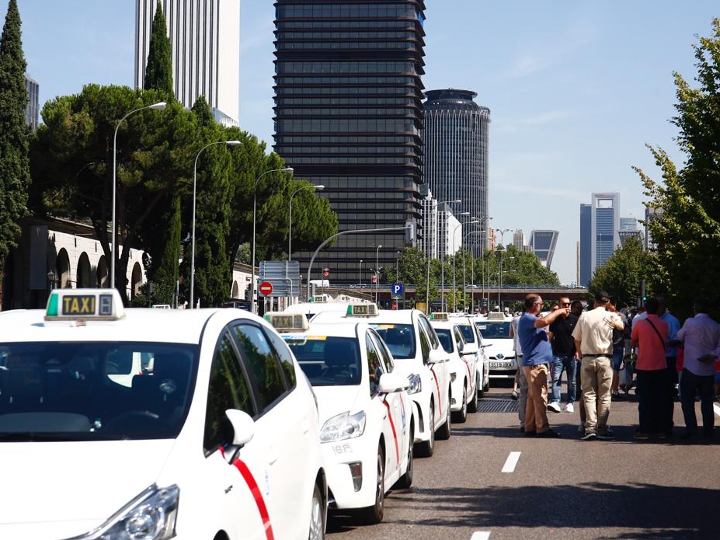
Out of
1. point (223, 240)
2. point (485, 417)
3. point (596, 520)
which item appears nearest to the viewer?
point (596, 520)

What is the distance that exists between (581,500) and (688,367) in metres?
6.10

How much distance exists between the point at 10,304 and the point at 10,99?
38.7 feet

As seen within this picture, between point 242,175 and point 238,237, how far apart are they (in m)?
5.12

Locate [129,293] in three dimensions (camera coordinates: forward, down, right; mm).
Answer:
(71071, 1454, -14384)

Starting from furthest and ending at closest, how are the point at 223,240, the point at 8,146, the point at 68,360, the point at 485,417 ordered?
the point at 223,240, the point at 8,146, the point at 485,417, the point at 68,360

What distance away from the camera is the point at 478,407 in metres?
20.4

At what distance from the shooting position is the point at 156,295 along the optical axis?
58.9 meters

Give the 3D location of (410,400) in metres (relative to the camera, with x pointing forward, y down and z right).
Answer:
(10.62, 1.23, 0.47)

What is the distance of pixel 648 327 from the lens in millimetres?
15030

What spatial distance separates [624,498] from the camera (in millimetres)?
9588

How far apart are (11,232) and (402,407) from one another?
42212 millimetres

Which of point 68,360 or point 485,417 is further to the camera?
point 485,417

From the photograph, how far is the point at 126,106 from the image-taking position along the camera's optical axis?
51.7m

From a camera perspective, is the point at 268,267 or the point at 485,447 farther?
the point at 268,267

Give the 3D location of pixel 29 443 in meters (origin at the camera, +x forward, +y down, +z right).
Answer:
(4.49, 0.68, -1.30)

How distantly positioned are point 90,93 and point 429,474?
4349 centimetres

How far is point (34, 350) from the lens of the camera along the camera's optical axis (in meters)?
5.16

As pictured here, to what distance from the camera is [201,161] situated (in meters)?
58.2

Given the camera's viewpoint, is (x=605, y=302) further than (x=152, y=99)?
No

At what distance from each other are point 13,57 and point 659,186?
2777cm

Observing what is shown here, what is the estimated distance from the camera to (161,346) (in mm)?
5126

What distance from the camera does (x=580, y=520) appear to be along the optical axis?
27.9ft
